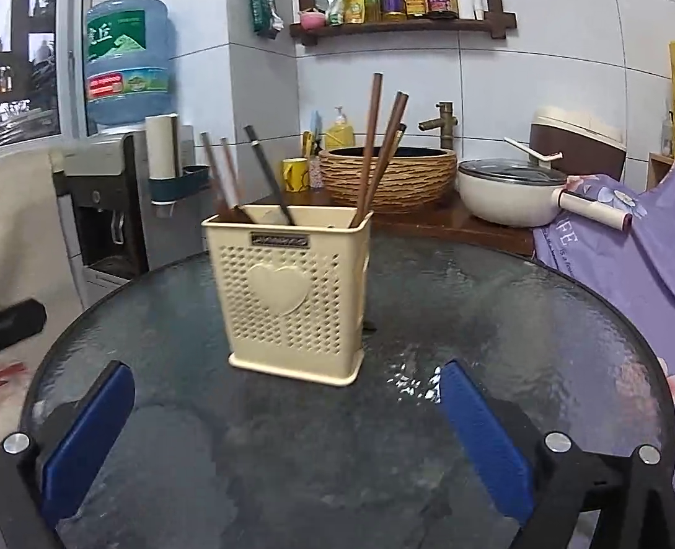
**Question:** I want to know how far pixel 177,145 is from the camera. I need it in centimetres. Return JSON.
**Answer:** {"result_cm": 86.5}

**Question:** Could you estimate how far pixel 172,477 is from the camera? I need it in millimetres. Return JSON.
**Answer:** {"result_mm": 245}

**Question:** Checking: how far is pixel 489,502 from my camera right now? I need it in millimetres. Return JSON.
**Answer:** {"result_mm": 225}

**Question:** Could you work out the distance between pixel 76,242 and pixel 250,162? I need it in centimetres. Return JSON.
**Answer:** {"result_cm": 63.1}

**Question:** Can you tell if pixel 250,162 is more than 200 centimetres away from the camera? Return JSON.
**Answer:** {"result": false}

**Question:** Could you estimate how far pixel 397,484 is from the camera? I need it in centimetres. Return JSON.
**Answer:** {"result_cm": 25.0}

